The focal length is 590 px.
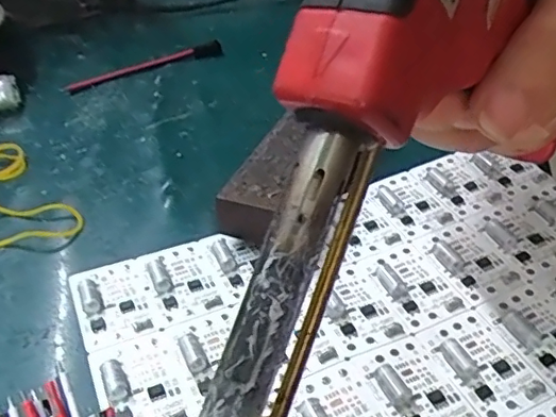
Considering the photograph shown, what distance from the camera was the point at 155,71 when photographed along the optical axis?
370 millimetres

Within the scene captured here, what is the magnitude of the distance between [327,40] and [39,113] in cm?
25.8

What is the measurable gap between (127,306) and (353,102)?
12.9cm

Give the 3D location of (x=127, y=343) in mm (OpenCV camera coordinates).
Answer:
(-51, 45, 202)

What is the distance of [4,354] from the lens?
0.667 feet

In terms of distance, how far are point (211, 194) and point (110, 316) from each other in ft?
0.269

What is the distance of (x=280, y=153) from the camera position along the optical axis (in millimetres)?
248

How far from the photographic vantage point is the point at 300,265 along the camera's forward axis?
0.129 meters

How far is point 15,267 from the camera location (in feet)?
0.781

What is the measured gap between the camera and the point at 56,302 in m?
0.220

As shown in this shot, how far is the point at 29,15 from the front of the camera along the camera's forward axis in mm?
420

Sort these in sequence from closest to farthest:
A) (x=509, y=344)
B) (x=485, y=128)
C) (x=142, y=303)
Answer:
(x=485, y=128), (x=509, y=344), (x=142, y=303)

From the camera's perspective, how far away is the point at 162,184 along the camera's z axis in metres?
0.277

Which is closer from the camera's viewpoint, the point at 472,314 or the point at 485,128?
the point at 485,128

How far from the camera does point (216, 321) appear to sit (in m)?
0.209

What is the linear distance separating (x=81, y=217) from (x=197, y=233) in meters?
0.053

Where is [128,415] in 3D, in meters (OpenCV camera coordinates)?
(-0.045, 0.062, 0.179)

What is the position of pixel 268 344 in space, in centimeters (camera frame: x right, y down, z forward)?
(-0.2, 2.9, 12.9)

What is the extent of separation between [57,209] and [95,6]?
23.1cm

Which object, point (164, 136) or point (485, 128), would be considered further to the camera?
point (164, 136)

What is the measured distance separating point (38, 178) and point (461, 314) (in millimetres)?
201

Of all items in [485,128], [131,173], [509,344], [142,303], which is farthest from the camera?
[131,173]
